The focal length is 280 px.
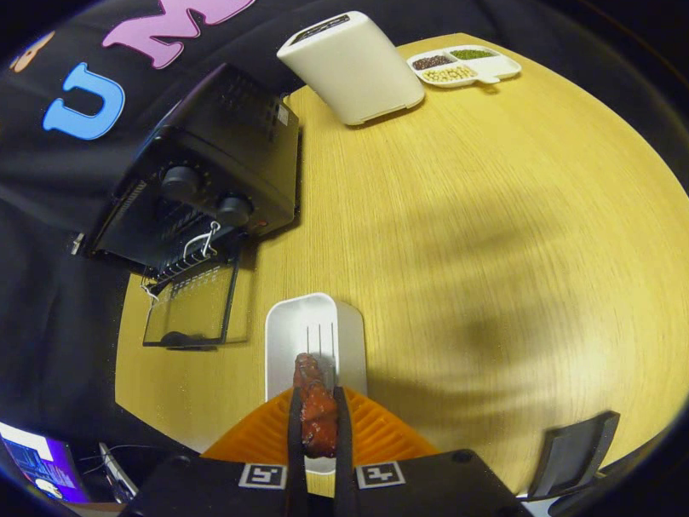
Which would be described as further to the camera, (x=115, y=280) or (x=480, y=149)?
(x=115, y=280)

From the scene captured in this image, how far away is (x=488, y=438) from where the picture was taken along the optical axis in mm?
131

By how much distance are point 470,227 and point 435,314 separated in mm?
82

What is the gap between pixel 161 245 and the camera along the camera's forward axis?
44.1cm

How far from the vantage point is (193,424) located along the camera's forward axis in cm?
29.1

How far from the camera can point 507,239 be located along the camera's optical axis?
0.18m

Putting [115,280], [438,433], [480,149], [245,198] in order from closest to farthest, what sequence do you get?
[438,433] < [480,149] < [245,198] < [115,280]

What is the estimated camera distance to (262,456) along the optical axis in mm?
64

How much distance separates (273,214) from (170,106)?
0.66m

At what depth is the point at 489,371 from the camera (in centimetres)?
15.5

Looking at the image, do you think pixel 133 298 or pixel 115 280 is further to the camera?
pixel 115 280

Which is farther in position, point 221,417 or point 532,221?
point 221,417

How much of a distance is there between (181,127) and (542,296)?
318 mm

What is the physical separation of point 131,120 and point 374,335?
0.92 meters

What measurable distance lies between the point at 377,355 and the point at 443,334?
0.180 feet

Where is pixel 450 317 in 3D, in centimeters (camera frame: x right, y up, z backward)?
(7.7, -4.7, -18.7)

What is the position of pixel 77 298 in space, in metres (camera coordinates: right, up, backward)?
(-1.046, -0.156, -0.712)

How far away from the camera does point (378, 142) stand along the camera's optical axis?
295 mm

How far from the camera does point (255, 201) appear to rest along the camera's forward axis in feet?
0.88

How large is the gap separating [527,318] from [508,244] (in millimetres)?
63

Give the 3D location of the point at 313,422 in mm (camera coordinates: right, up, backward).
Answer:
(-10, -72, -90)

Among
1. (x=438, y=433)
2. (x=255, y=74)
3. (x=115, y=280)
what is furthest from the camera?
(x=115, y=280)

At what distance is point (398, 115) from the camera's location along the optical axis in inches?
11.66
